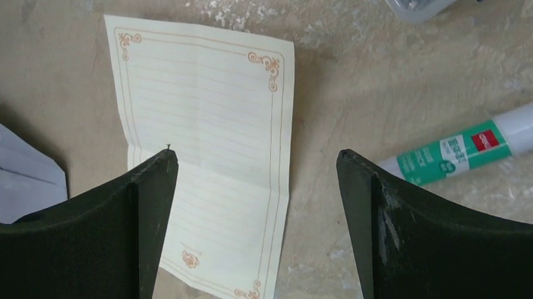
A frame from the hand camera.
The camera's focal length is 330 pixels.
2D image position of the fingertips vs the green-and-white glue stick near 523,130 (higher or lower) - lower
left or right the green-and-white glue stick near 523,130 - right
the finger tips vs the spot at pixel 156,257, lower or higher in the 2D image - higher
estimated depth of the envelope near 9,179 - 14.5 inches
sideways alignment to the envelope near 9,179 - left 11.1 inches
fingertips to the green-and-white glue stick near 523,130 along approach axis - 0.6 inches
